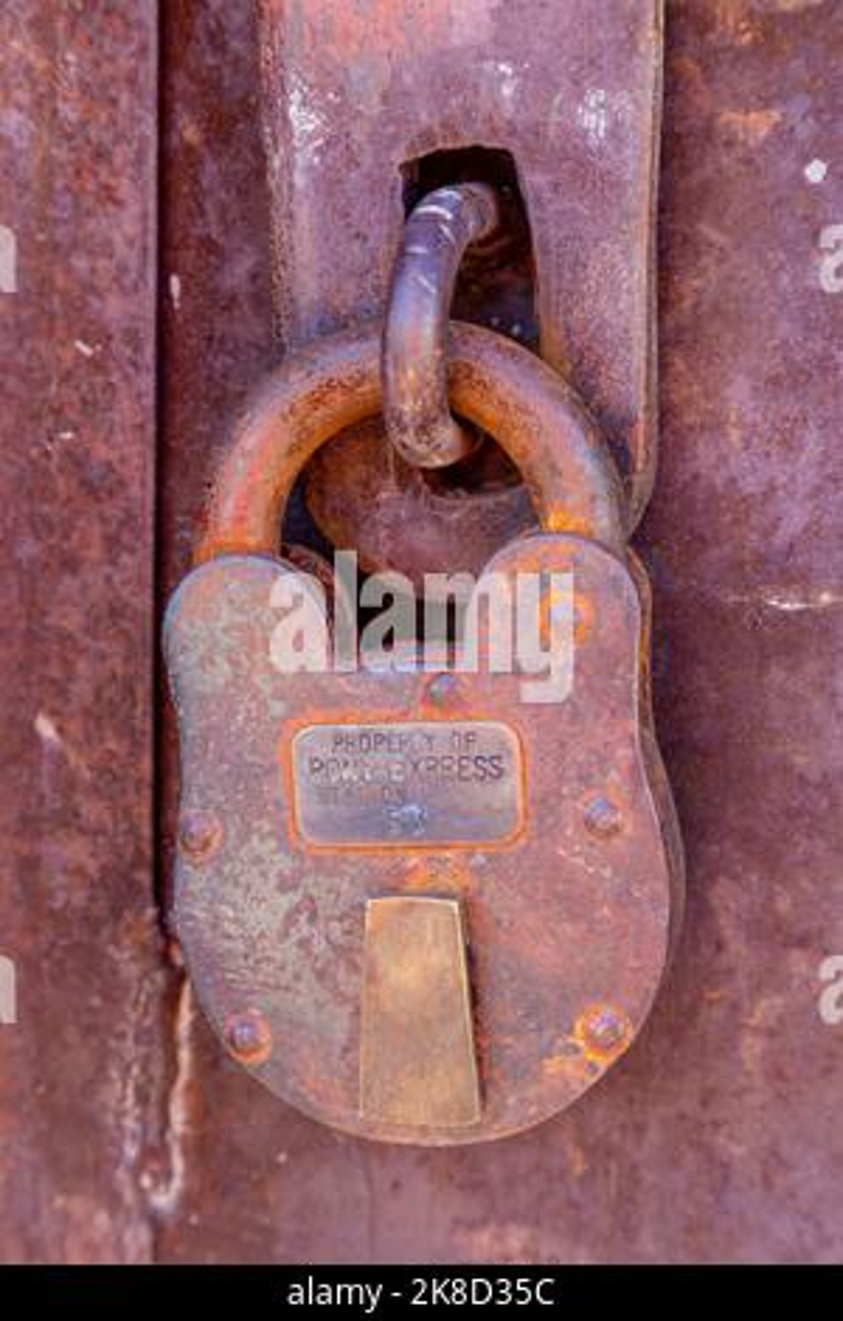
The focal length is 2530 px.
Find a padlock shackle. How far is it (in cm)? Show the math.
Position in the image: (355, 397)
Endpoints: (231, 448), (591, 431)
Size in pixels = sqrt((591 - 231)**2 + (448 - 431)**2) = 360 px
Actual size ~ 6.3 cm
Distance = focal length * actual size / size in pixels = 2530 * 6.3 / 360 = 44.3 cm
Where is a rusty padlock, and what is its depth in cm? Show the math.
Position in the image: (420, 799)
Endpoints: (375, 333), (436, 1142)
Size in pixels = sqrt((436 - 375)**2 + (1142 - 333)**2) = 811 px
Actual size ~ 14.5 cm
Distance = focal length * actual size / size in pixels = 2530 * 14.5 / 811 = 45.2 cm
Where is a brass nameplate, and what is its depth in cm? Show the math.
Position in the image: (408, 782)
Endpoints: (296, 785), (521, 779)
Size in pixels = sqrt((521 - 296)**2 + (785 - 779)**2) = 225 px
Actual size ~ 4.0 cm
Distance = focal length * actual size / size in pixels = 2530 * 4.0 / 225 = 45.0 cm
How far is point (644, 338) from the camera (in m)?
0.462
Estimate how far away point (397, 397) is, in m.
0.428
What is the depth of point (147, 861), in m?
0.500
